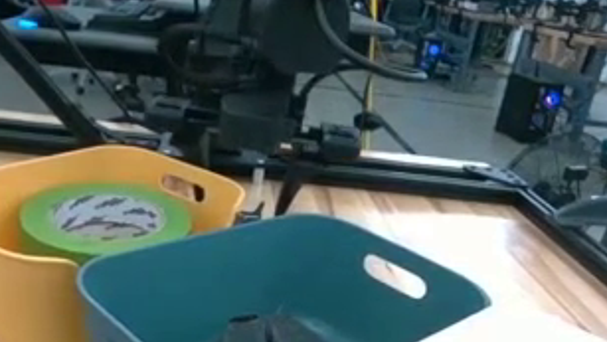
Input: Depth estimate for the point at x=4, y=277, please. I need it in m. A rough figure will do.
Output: I'd estimate 0.33 metres.
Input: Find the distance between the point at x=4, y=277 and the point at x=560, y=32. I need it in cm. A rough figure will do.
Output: They're about 475 centimetres apart.
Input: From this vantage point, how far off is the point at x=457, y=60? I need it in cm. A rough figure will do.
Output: The depth is 541 centimetres.
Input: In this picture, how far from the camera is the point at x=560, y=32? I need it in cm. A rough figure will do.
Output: I'd say 460 centimetres.
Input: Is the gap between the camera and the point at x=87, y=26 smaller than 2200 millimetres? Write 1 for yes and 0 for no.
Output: 1
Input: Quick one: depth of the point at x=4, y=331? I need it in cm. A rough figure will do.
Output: Maybe 34 centimetres.
